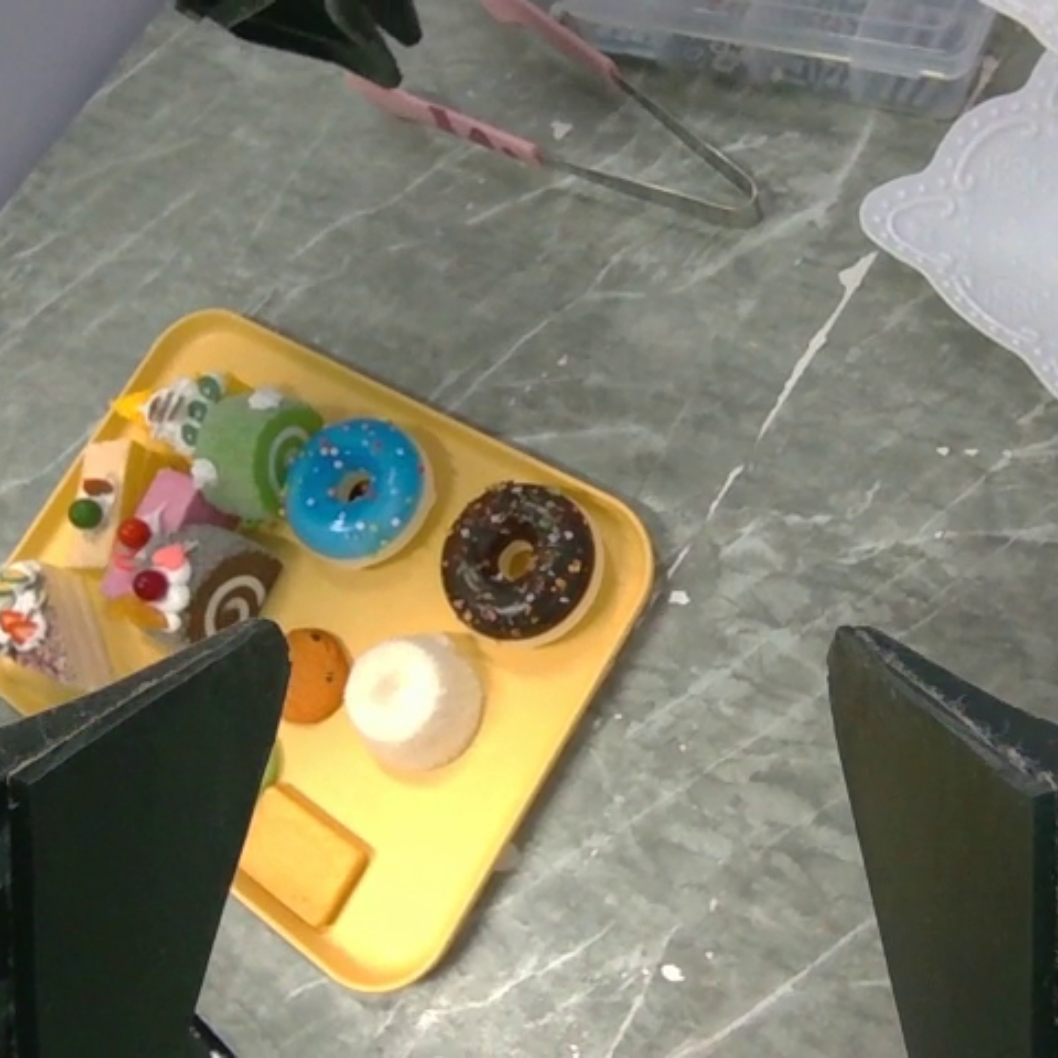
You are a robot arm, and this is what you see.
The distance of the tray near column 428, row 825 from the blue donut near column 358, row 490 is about 15.1 cm.
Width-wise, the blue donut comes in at 6.5 cm.
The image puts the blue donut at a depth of 43.5 cm.
